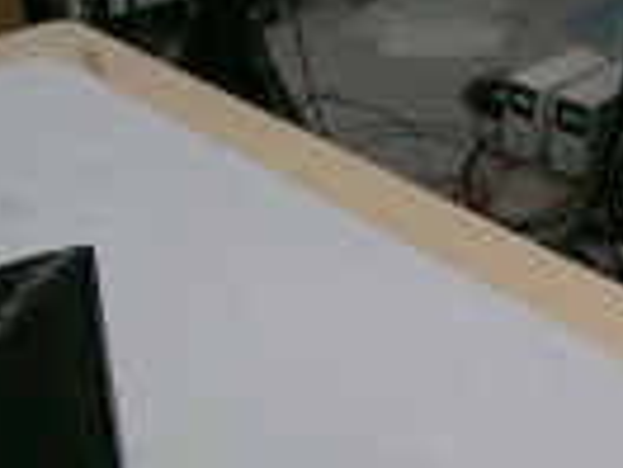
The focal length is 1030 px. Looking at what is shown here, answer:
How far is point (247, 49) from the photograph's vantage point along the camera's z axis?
65.52 inches

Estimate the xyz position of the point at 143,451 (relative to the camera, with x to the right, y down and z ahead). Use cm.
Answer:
(-7.0, 9.2, 43.6)

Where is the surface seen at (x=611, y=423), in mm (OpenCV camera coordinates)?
(132, 83, 435)

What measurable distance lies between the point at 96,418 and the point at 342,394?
1.186 feet

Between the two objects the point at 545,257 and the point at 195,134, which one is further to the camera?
the point at 195,134

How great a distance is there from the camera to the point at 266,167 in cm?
63.4

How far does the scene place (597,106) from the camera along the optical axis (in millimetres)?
1849

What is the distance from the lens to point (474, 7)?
267.2 centimetres

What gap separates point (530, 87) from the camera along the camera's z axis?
75.28 inches

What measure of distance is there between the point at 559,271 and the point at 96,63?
1.350ft

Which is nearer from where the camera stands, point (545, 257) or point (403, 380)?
point (403, 380)

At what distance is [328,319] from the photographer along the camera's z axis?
0.507 metres

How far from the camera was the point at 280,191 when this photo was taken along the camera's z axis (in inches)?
24.12

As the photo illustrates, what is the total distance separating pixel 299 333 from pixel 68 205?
0.596ft

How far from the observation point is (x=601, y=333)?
518 mm

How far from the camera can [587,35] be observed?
8.244 feet

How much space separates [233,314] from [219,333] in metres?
0.015

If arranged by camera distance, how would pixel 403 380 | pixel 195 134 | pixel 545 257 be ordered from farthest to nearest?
pixel 195 134, pixel 545 257, pixel 403 380

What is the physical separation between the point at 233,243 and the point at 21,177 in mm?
151

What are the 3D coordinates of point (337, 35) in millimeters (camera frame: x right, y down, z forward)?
(71, -467, 2538)

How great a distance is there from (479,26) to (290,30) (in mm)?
462

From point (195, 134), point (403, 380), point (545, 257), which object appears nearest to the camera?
point (403, 380)
